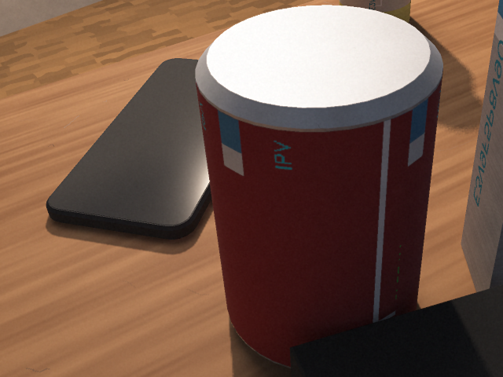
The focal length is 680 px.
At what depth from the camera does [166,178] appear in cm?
32.9

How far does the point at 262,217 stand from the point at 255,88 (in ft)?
0.13

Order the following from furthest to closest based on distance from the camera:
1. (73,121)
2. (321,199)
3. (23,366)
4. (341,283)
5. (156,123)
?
(73,121)
(156,123)
(23,366)
(341,283)
(321,199)

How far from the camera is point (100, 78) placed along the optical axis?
1.423 ft

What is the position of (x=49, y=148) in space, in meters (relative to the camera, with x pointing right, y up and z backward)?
(-0.112, 0.022, -0.373)

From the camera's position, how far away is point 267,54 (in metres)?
0.20

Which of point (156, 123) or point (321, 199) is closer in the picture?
point (321, 199)

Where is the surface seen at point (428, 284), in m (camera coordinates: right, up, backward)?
(0.071, -0.039, -0.273)

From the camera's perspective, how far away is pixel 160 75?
1.356ft

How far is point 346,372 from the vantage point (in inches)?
8.16

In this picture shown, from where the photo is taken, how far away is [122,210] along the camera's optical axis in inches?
12.28

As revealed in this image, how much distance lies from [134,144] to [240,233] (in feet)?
0.52

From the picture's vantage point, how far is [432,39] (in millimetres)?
442

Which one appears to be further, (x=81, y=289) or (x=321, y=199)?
(x=81, y=289)

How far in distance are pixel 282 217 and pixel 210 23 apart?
7.727 feet

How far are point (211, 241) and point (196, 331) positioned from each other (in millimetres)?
52

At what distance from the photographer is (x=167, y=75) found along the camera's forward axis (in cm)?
41.3
